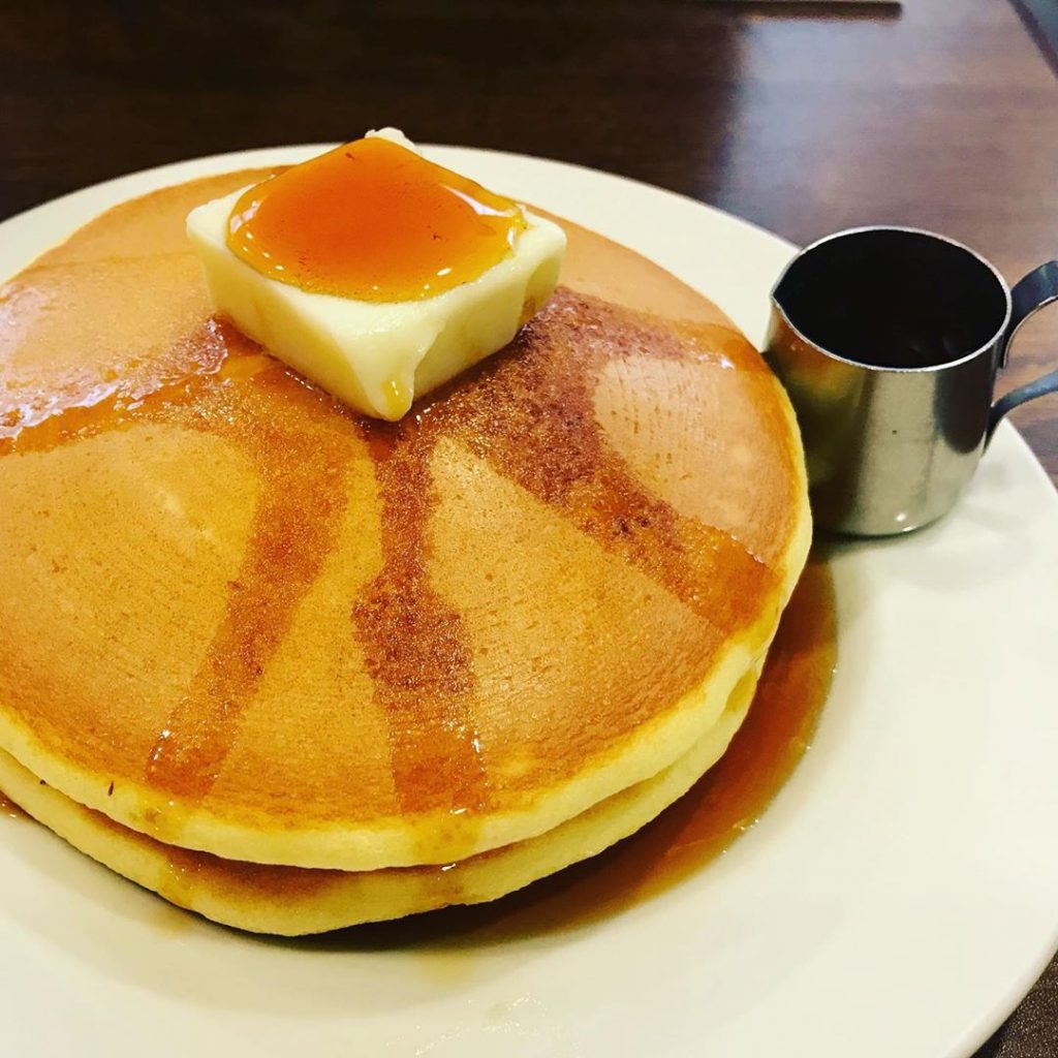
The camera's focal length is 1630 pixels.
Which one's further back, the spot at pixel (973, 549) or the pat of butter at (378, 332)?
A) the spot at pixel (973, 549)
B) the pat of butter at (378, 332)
A
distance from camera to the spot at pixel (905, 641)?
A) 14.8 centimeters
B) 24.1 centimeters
B
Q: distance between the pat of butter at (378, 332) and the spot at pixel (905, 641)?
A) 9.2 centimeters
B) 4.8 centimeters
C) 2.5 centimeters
A
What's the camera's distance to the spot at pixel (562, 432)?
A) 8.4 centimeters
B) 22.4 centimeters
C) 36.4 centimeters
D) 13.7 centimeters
B
